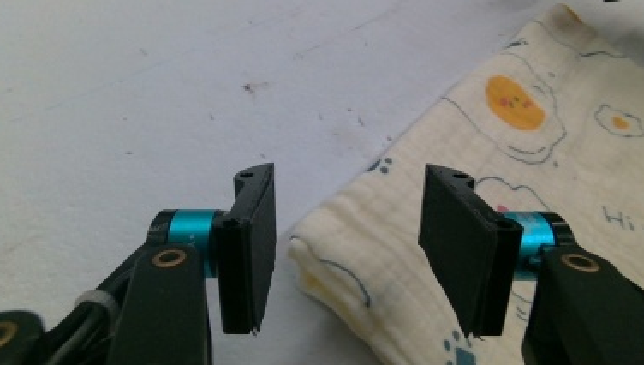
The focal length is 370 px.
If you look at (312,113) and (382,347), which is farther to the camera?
(312,113)

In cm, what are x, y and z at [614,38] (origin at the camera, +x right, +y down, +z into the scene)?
(23.7, -11.7, 30.3)

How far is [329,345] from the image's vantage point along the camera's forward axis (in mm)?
124

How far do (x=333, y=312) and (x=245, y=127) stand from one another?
9.0 centimetres

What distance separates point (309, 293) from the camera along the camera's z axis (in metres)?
0.130

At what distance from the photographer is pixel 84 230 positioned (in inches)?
5.05

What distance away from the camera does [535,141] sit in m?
0.203

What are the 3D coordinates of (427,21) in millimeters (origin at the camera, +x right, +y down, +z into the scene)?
(74, -113, 260)

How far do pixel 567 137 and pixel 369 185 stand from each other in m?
0.141

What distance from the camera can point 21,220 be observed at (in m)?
0.126

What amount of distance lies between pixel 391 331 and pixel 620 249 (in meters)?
0.129

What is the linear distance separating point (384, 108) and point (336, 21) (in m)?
0.079

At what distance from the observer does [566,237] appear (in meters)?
0.078

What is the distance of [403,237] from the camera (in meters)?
0.140

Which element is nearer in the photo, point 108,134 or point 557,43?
point 108,134

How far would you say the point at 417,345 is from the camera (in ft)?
0.399

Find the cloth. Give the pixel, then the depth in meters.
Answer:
[353, 261], 0.125 meters

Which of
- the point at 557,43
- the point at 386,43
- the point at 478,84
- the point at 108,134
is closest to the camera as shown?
the point at 108,134
